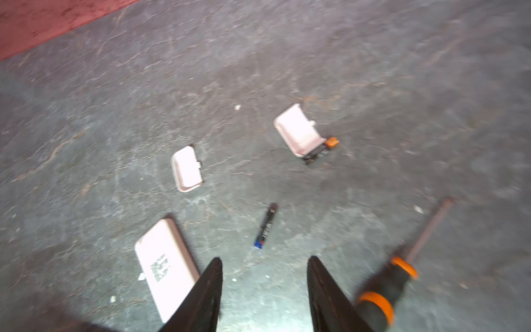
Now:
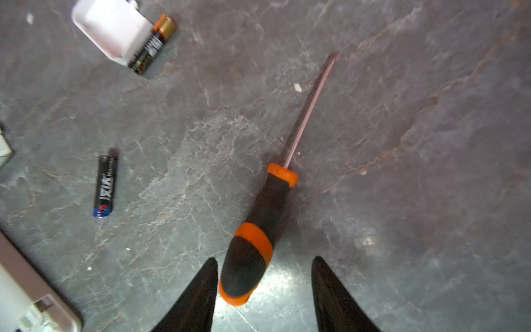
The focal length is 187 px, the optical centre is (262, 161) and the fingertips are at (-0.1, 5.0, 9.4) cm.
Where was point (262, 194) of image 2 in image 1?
[386, 275]
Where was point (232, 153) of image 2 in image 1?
[362, 237]
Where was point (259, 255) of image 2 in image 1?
[386, 320]
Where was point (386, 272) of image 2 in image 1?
out of view
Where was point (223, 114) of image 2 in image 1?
[359, 208]
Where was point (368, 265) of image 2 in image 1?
out of view
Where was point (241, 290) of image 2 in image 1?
out of view
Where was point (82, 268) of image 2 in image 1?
[229, 278]
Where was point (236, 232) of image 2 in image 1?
[365, 297]
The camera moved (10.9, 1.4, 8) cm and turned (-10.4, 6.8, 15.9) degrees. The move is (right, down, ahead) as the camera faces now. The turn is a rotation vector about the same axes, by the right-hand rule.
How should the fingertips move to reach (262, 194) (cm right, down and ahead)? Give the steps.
Same point in image 1: (386, 275)
Lens distortion: small
Corrected for the turn = (386, 275) rotated by (10.4, -6.8, -15.9) degrees = (367, 198)
Shift in x = 367 − 262 = 105 px
Pixels from centre = 367 − 262 = 105 px
Depth = (focal length × move right − pixels from centre × move ahead) / shift = (187 × 10.9 − 105 × 8) / 105 = (2038.3 − 840) / 105 = 1198.3 / 105 = 11.4 cm
Right of the camera = (x − centre x) × depth / focal length = (262 − 262) × 11.4 / 187 = 0.0 cm
Down from the camera = (y − centre y) × depth / focal length = (194 − 161) × 11.4 / 187 = 2.0 cm
Offset = (right, down, depth) − fingertips = (0.0, 2.0, 11.4) − (-0.1, 5.0, 9.4) = (0.1, -3.0, 2.0) cm
Between the fingers? no
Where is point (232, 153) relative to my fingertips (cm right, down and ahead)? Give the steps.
Same point in image 1: (362, 237)
Lens distortion: small
Corrected for the turn = (362, 237) rotated by (10.4, -6.8, -15.9) degrees = (343, 173)
Shift in x = 343 − 232 = 111 px
Pixels from centre = 343 − 262 = 81 px
Depth = (focal length × move right − pixels from centre × move ahead) / shift = (187 × 10.9 − 81 × 8) / 111 = (2038.3 − 648) / 111 = 1390.3 / 111 = 12.5 cm
Right of the camera = (x − centre x) × depth / focal length = (232 − 262) × 12.5 / 187 = -2.0 cm
Down from the camera = (y − centre y) × depth / focal length = (153 − 161) × 12.5 / 187 = -0.5 cm
Offset = (right, down, depth) − fingertips = (-2.0, -0.5, 12.5) − (-0.1, 5.0, 9.4) = (-1.9, -5.5, 3.1) cm
Between the fingers? no
